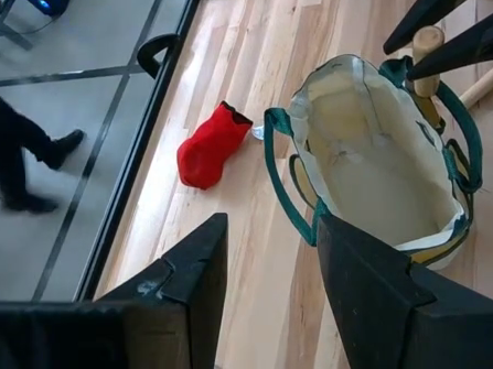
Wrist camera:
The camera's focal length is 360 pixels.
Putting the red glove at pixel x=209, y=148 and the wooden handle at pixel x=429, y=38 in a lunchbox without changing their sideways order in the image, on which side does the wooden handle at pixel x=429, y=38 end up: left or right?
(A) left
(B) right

(B) right

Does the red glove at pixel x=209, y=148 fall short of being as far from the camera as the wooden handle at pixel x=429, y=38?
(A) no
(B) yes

(A) no

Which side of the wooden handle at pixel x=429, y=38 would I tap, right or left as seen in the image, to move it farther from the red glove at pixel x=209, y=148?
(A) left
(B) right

(A) left

